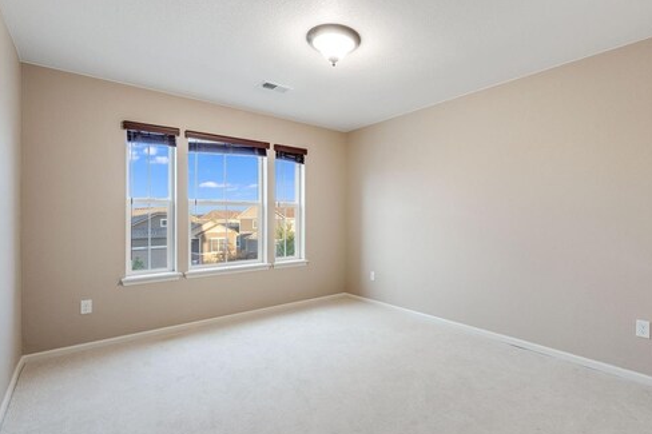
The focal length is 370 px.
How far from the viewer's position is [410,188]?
4.48 metres

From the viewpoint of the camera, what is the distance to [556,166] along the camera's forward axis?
9.96 feet

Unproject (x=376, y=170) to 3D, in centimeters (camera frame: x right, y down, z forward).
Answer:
(71, -65, 499)

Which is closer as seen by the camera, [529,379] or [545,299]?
[529,379]

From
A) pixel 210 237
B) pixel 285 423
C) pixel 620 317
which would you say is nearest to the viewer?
pixel 285 423

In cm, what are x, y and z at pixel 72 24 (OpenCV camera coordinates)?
(-173, -133, 270)

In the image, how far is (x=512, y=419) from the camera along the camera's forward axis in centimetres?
214

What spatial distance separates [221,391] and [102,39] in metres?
2.73

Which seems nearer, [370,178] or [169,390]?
[169,390]

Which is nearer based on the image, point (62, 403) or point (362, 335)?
point (62, 403)

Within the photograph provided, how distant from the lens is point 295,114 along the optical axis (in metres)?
4.70

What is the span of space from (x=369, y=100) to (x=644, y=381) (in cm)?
352

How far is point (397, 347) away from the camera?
11.1ft

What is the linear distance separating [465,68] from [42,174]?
3.82m

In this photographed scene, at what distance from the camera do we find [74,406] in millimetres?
2531

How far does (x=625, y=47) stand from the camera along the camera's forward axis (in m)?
2.59

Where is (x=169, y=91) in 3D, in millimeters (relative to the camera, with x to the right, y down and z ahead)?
(-1624, -1319, 3999)

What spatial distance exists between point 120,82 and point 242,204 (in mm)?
1760

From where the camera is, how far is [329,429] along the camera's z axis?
7.01 feet

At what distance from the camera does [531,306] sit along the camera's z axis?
3.22 metres

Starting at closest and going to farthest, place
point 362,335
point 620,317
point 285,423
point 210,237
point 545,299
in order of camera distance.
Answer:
point 285,423, point 620,317, point 545,299, point 362,335, point 210,237

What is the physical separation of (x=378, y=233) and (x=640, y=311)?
2960 mm

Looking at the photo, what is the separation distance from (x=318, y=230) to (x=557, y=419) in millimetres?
3631
